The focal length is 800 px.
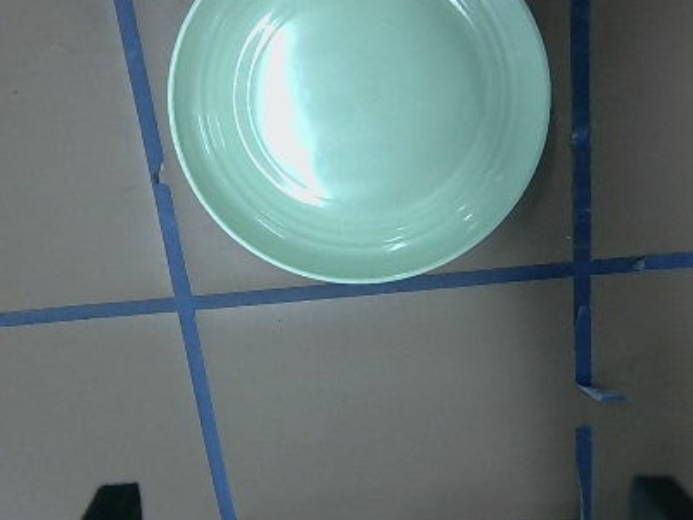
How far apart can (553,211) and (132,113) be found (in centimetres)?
24.5

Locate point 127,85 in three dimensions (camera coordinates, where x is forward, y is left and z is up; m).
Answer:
(0.436, 0.122, 0.097)

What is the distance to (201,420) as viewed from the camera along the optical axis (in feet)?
1.73

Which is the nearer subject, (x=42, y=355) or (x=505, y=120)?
(x=505, y=120)

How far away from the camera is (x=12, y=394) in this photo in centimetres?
52.4

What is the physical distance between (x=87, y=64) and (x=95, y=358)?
7.43 inches

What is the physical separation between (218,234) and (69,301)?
0.349 ft

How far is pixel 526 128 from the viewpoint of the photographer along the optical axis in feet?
1.40

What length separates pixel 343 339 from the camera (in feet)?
1.64

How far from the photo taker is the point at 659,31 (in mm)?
418

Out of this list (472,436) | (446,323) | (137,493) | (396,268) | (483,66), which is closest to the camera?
(137,493)

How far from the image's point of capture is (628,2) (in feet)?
1.35

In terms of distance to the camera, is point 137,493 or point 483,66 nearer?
point 137,493

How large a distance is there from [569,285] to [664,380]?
9.1 centimetres

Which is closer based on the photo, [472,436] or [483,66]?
[483,66]

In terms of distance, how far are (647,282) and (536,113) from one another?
5.16 inches

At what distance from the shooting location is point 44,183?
461 mm

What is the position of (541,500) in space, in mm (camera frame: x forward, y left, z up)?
(547, -129, -159)

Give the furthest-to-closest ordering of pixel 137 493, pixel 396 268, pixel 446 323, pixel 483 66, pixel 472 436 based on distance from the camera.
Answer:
pixel 472 436 → pixel 446 323 → pixel 396 268 → pixel 483 66 → pixel 137 493

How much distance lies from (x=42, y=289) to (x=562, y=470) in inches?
13.85

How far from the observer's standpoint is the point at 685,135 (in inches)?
17.37

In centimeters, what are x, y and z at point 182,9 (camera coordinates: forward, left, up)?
(41.8, 8.8, 13.4)

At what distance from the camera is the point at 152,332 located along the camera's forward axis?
50.2cm
